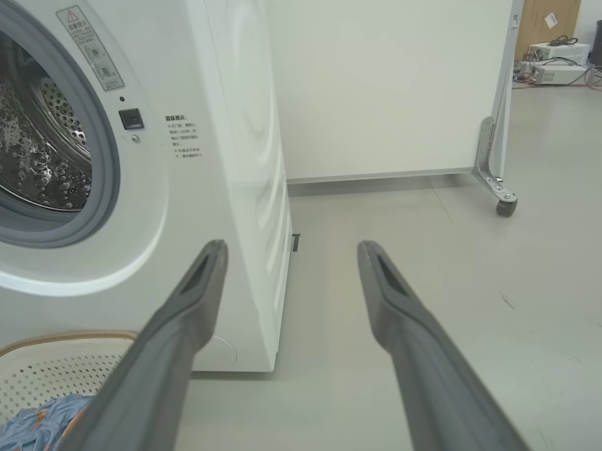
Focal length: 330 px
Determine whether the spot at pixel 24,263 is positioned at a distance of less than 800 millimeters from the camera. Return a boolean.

true

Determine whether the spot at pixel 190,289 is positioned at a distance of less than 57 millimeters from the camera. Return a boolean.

false

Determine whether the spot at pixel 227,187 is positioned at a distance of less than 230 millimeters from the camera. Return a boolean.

false

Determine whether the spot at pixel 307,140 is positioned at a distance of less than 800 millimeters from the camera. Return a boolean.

false

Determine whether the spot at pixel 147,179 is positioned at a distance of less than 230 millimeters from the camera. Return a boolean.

false

